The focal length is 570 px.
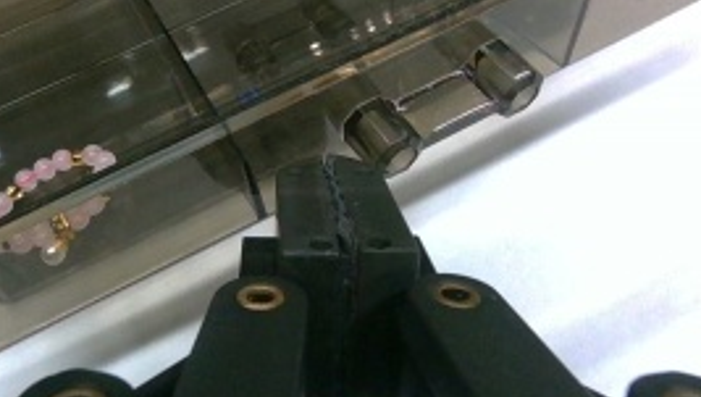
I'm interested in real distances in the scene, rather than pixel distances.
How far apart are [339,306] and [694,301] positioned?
129 mm

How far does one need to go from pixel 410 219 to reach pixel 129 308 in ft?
0.31

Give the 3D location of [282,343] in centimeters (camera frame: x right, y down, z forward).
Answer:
(-0.8, 1.6, 6.4)

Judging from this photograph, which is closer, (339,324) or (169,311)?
(339,324)

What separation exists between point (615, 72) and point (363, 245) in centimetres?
17.5

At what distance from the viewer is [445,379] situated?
65 millimetres

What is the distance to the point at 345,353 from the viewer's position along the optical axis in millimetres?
83

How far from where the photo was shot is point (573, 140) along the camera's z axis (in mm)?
202

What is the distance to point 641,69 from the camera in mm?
218

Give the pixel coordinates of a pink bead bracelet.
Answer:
(45, 203)

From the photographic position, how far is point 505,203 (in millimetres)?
189

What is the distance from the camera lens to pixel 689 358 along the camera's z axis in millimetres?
160

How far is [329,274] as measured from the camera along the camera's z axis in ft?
0.26

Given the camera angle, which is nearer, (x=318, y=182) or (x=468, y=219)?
(x=318, y=182)

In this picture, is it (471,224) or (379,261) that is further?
(471,224)

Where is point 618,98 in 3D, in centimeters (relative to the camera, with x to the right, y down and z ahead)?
(9.2, -3.5, 21.1)

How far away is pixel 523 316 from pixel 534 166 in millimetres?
54

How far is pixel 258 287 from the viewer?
0.07 metres
